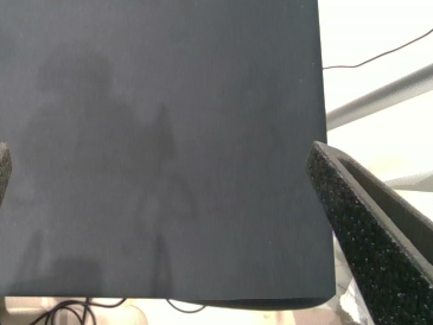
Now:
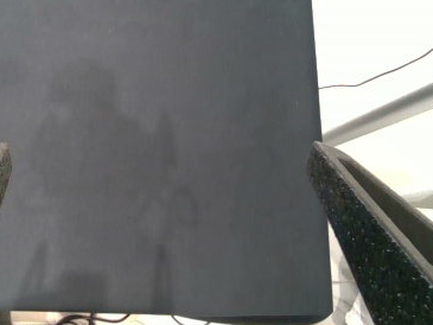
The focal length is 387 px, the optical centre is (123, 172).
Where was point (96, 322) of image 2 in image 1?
[92, 307]
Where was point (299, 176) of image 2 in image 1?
[302, 156]
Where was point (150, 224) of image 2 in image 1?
[148, 206]
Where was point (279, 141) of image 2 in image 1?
[282, 120]
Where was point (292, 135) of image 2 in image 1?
[295, 114]
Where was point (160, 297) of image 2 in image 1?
[159, 283]
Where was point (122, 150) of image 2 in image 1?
[120, 128]
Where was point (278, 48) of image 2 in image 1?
[281, 22]
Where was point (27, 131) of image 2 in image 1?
[20, 108]
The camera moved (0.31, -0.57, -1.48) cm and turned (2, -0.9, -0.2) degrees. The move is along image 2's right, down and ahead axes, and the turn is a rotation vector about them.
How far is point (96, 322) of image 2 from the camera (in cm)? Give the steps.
Match in image 1: (92, 307)
Lens distortion: small
Corrected for the turn = (92, 307) rotated by (-2, 0.9, 0.2) degrees = (97, 322)
Parallax in x = 97 - 96 = 1 px, too small to triangulate
Estimated depth ≈ 106.1 cm
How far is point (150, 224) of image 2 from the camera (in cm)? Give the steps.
Match in image 1: (148, 206)
Lens distortion: small
Corrected for the turn = (148, 206) rotated by (-2, 0.9, 0.2) degrees = (154, 220)
Parallax in x = 154 - 150 = 4 px, too small to triangulate
Estimated depth ≈ 34.7 cm
